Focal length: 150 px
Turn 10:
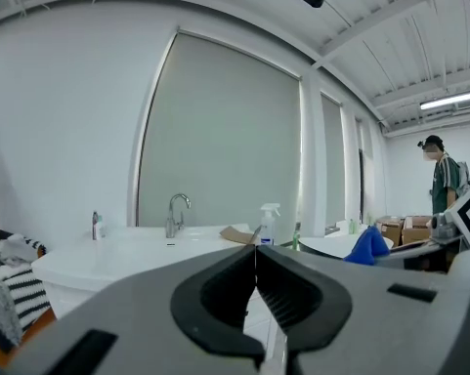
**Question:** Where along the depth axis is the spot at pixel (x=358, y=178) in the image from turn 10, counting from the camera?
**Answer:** 1865 mm.

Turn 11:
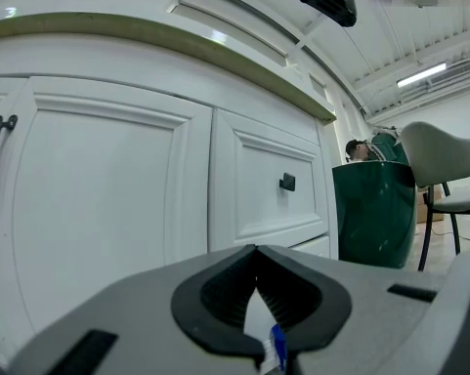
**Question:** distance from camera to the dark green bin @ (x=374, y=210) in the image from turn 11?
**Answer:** 581 mm.

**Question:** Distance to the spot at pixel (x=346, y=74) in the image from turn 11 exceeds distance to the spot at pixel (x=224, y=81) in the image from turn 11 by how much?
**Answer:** 1719 mm.

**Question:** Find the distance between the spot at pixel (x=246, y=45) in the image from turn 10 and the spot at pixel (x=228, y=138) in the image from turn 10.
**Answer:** 1105 mm.

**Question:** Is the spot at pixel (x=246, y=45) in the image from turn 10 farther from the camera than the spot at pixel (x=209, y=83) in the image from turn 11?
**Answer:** Yes.

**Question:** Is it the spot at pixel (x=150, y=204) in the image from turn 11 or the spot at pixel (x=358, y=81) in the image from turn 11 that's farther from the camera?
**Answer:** The spot at pixel (x=358, y=81) in the image from turn 11.

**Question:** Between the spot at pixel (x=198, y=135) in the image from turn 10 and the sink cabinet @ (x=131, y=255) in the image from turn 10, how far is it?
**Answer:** 914 mm.

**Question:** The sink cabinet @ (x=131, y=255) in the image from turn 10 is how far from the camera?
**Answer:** 560 mm.

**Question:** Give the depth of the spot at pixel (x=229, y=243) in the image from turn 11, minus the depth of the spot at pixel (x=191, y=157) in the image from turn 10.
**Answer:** -909 mm.

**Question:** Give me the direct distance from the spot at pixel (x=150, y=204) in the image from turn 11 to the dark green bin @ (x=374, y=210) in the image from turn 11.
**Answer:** 941 mm.

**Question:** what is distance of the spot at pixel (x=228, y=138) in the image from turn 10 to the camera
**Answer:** 1215 mm.

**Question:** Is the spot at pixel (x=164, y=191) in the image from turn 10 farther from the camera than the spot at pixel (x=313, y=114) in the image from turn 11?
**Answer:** Yes.

